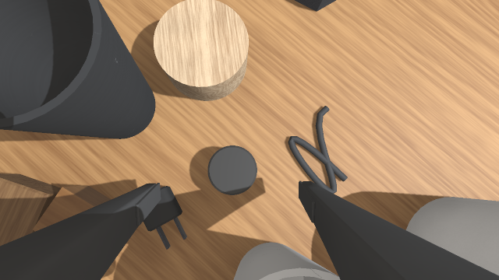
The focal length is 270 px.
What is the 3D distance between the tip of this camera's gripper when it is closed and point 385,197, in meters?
0.121

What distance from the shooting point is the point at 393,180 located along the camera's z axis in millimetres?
206

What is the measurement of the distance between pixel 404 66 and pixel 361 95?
1.74 inches

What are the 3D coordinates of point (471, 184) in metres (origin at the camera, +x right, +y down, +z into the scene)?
(0.171, 0.034, 0.209)

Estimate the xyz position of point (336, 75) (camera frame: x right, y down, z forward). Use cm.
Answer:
(6.9, -5.1, 21.5)

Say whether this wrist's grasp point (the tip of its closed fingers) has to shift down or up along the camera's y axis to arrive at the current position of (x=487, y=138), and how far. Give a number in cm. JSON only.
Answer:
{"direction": "up", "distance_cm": 3.2}

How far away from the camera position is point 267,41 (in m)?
0.216

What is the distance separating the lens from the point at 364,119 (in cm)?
21.1

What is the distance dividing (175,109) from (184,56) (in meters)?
0.044

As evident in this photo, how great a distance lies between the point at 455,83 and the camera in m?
0.219

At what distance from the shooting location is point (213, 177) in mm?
179

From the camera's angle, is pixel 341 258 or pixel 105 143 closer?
pixel 341 258

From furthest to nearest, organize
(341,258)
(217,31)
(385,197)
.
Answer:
(385,197), (217,31), (341,258)

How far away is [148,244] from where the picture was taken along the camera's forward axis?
0.627 feet

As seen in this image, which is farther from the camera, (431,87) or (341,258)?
(431,87)

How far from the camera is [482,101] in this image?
218mm

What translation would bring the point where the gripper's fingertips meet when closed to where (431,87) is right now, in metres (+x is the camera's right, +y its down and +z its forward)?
(0.159, -0.073, 0.050)

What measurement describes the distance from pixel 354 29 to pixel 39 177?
0.263 meters

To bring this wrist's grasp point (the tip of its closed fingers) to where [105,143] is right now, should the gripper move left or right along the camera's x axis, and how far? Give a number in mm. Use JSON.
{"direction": "left", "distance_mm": 93}

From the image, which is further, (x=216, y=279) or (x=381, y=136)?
(x=381, y=136)

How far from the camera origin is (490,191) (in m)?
0.209

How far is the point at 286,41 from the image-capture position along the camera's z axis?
0.710ft

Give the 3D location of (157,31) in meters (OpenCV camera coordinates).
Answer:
(-0.060, -0.071, 0.177)

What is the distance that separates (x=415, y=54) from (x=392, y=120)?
0.061 meters

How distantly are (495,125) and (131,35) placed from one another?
295 mm

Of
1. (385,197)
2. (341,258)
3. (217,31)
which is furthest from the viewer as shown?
(385,197)

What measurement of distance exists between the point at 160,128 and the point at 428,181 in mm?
207
